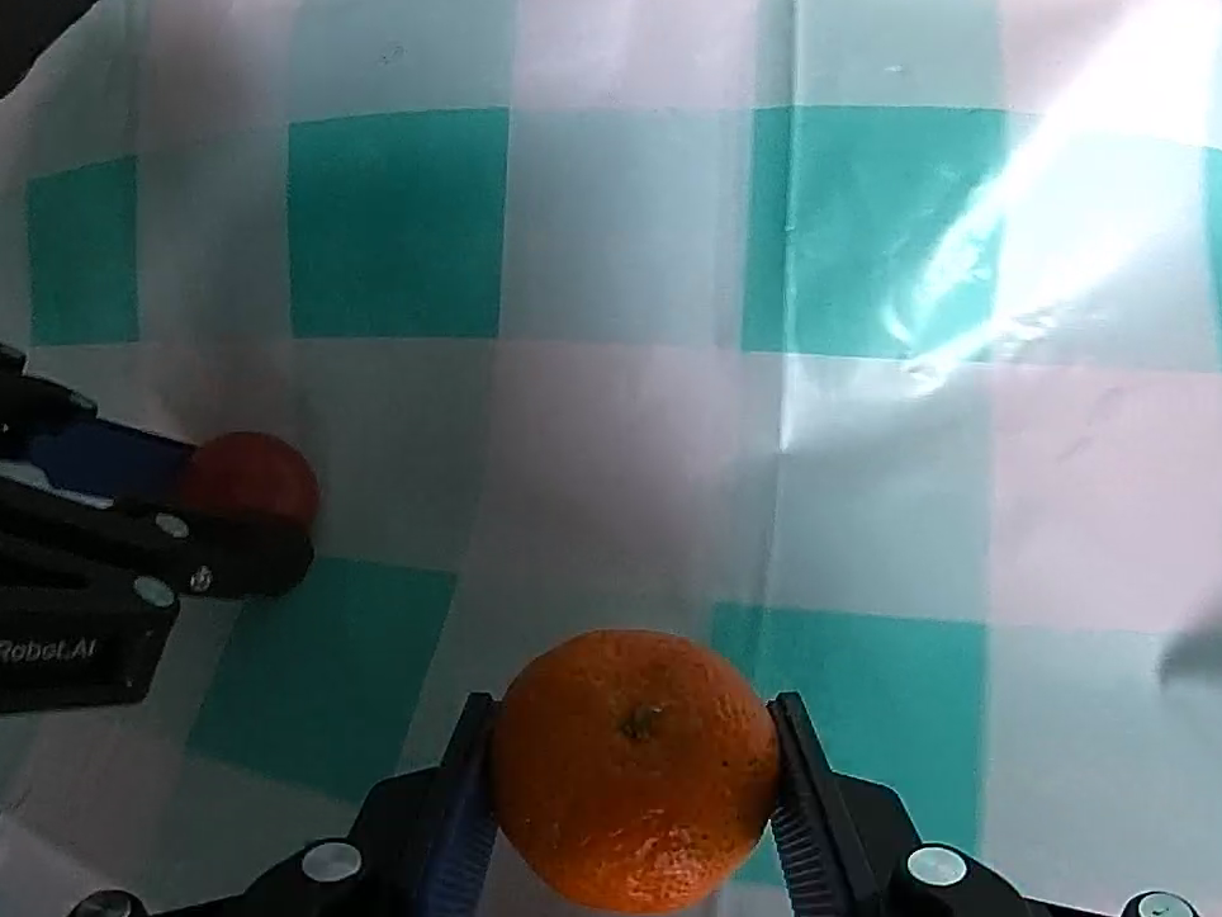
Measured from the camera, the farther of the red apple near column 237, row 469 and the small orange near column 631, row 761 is the red apple.
